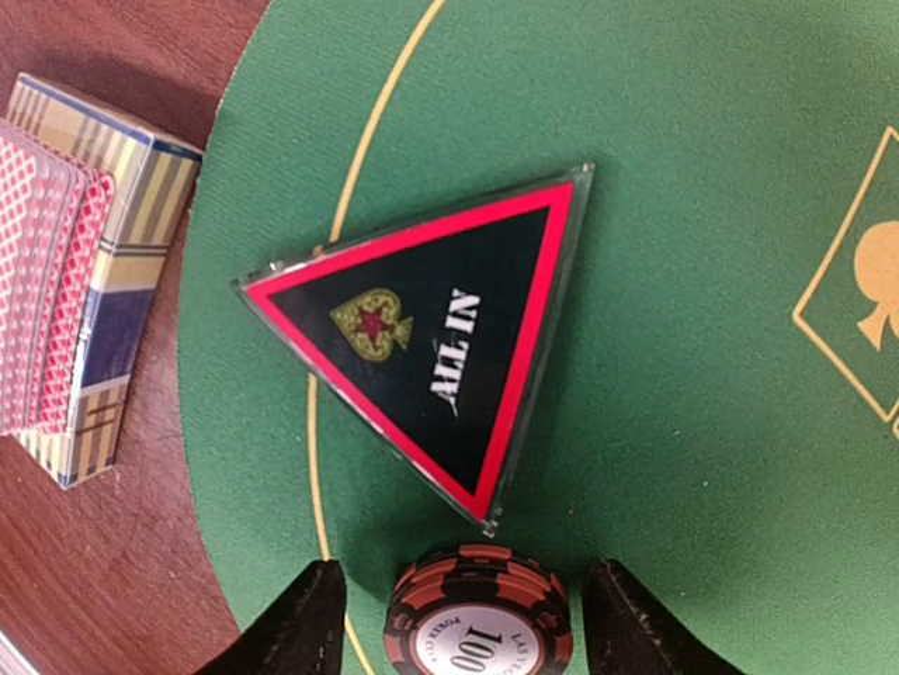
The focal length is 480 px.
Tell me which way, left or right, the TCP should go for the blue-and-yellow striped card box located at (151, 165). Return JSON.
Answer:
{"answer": "left"}
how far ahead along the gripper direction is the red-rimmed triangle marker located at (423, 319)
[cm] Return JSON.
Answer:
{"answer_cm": 1.0}
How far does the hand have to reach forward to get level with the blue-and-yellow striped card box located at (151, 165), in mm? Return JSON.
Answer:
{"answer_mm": 21}
